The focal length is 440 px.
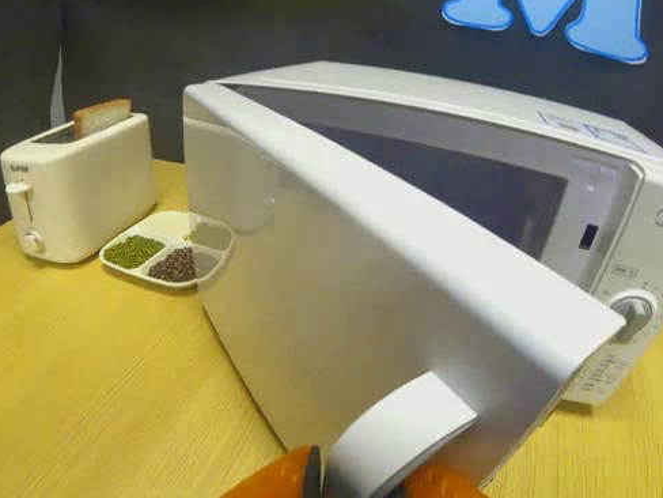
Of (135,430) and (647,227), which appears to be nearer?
(647,227)

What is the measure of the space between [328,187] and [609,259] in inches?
8.95

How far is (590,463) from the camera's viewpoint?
0.903 ft

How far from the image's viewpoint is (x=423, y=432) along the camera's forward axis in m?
0.10

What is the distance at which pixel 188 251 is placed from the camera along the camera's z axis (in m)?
0.53

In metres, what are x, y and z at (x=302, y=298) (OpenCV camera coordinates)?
(-0.013, 0.024, 0.190)

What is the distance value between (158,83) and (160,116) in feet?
0.27

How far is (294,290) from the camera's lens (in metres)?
0.20

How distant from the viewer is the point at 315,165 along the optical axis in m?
0.17

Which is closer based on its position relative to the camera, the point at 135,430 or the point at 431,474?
the point at 431,474

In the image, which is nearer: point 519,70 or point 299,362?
point 299,362

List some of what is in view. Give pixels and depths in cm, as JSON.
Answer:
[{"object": "microwave door", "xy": [367, 286], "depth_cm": 14.2}, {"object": "white door handle", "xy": [401, 436], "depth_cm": 10.6}, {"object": "round knob", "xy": [635, 309], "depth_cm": 27.0}, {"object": "desk", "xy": [41, 422], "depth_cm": 28.4}]

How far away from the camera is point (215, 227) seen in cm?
29.7

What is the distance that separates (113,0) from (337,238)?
967 millimetres

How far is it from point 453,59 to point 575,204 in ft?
1.61

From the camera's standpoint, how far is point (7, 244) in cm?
52.5

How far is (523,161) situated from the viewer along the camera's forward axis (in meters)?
0.26

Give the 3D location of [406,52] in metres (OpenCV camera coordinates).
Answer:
(0.119, -0.370, 0.657)
